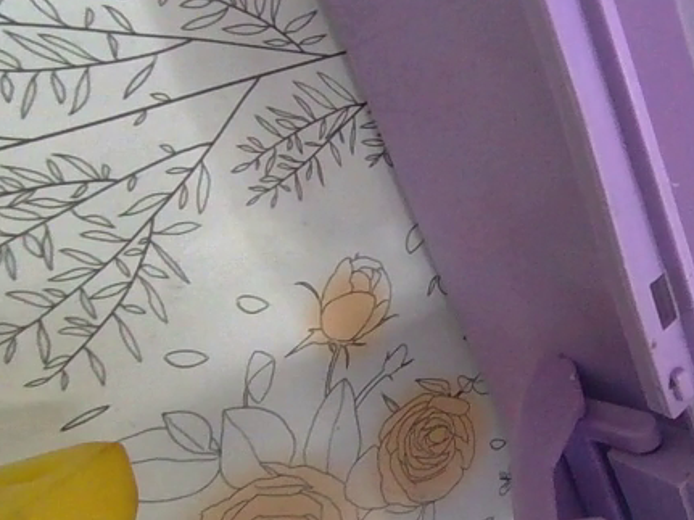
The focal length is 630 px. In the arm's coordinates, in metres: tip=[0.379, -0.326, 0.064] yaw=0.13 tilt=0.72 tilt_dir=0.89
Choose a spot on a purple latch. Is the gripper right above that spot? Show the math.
Purple latch: pixel (582, 495)
Where the gripper would land: (445, 467)
Gap right in the picture ≈ 0.018 m
Gap up in the picture ≈ -0.005 m
Picture right, in the arm's axes = (cos(yaw), sin(yaw)) = (cos(0.13), sin(0.13)) = (0.992, 0.130)
Picture up, in the arm's axes = (-sin(yaw), cos(yaw)) = (-0.130, 0.992)
Move = gap right × picture right + gap up × picture up = 0.018 × (0.992, 0.130) + (-0.005) × (-0.130, 0.992) = (0.019, -0.003) m
New position = tip + move = (0.379, -0.326) + (0.019, -0.003) = (0.398, -0.329) m
Distance to move = √(0.019² + (-0.003)²) = 0.019 m
Lined up (within 0.02 m)? 0.019 < 0.02, so yes
